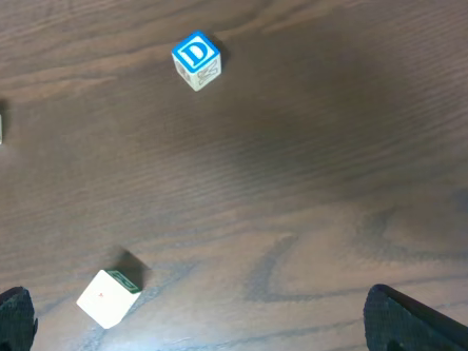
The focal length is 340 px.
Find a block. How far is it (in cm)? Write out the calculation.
Location: (195, 54)
Opposite edges: (182, 41), (212, 79)
Apparent size = √((212 − 182)² + (79 − 41)²) = 48 px
Actual size ≈ 4.0 cm
Distance = focal length × actual size / apparent size = 340 × 4.0 / 48 = 28.3 cm
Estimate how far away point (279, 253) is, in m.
0.27
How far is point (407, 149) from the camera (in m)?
0.27
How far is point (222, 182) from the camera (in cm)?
28.2
